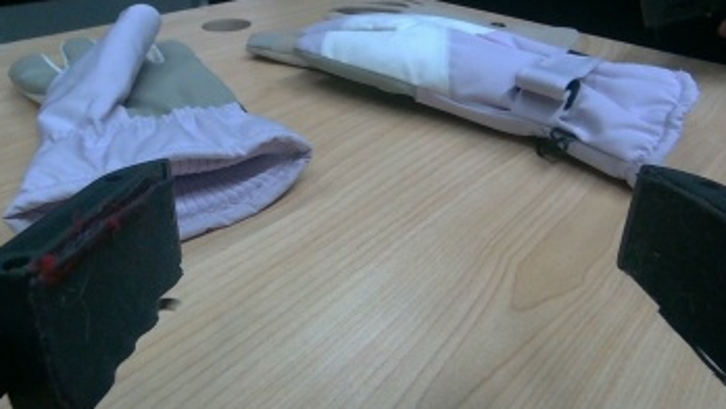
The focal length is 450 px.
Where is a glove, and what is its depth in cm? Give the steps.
Pixel: (136, 107)
Edge pixels: (38, 116), (282, 127)
Size in the image = sqrt((282 - 38)^2 + (127 - 116)^2) = 244 px
Real size ≈ 11.8 cm
Depth = focal length * real size / size in the image = 450 * 11.8 / 244 = 21.8 cm
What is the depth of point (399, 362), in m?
0.145
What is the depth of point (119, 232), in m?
0.069
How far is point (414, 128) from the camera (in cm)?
28.3
